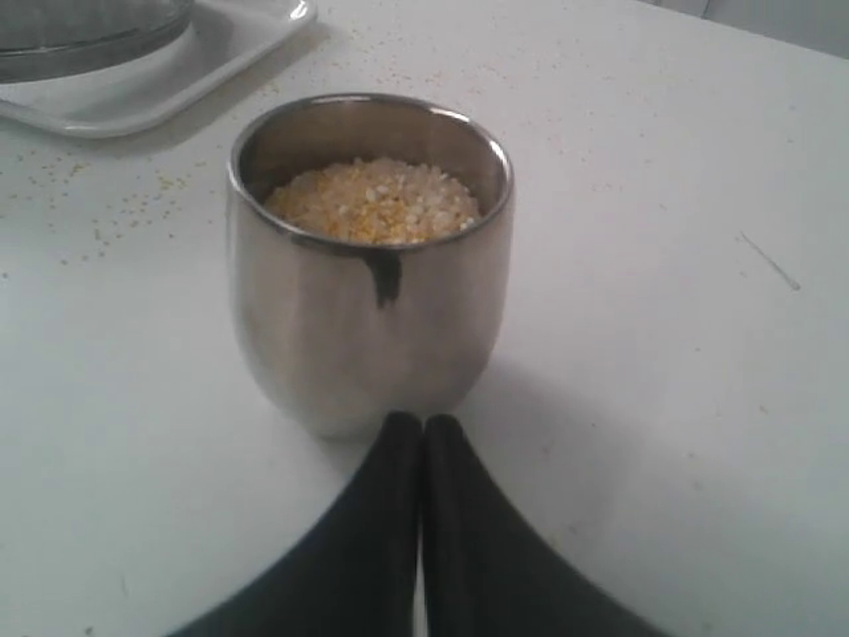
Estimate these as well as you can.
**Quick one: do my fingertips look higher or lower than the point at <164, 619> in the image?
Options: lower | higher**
higher

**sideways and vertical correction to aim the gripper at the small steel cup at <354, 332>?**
left 14 mm and up 13 mm

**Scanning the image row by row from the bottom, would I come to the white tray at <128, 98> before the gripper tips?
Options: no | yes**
no

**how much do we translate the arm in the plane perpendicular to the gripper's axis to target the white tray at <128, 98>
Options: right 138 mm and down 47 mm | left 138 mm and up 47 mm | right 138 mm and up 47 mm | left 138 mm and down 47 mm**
left 138 mm and up 47 mm

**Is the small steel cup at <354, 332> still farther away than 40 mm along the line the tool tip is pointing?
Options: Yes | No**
No

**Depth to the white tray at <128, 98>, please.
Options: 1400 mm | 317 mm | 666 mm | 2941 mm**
317 mm

